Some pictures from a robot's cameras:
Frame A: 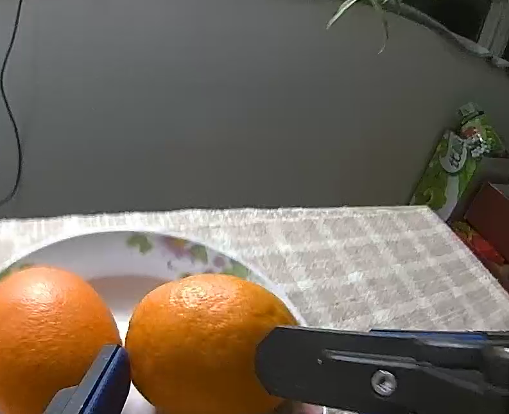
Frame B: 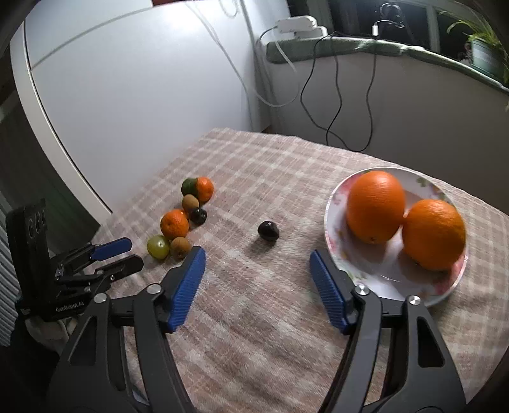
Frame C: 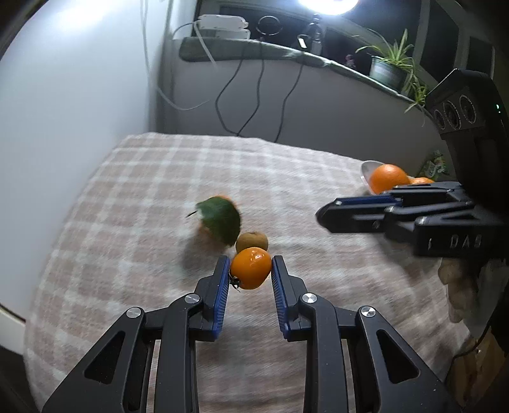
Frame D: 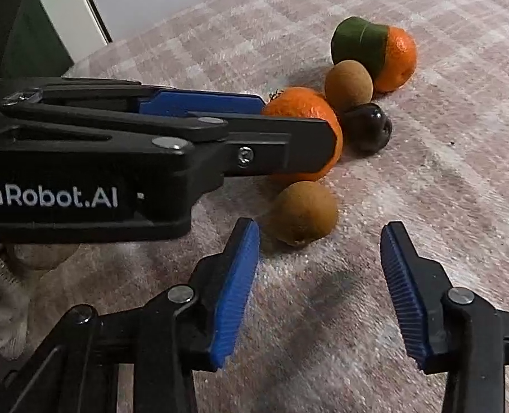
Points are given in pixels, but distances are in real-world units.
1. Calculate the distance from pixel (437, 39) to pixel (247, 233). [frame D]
188 millimeters
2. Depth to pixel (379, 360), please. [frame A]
73 millimeters
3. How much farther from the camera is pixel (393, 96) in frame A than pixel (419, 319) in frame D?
612 millimeters
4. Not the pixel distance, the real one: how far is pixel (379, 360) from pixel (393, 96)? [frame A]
697 millimeters
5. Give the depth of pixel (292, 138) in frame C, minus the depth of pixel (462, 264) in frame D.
494 millimeters
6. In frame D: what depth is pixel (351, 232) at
143 millimeters
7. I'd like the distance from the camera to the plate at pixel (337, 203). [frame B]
200 millimeters
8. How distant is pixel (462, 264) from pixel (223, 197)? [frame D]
112 millimeters
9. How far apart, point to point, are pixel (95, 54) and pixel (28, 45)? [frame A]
90 millimeters
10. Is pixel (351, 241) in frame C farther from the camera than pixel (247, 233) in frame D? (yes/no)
yes
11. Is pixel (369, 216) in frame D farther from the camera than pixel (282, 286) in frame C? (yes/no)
yes
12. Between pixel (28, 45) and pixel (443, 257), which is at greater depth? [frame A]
pixel (28, 45)
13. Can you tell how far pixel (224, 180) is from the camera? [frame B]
325 millimeters
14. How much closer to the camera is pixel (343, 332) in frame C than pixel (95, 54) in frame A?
393 millimeters
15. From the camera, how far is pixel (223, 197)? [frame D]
166 millimeters
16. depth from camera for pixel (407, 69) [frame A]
655 millimeters
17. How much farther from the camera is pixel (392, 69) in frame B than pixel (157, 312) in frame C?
251 millimeters
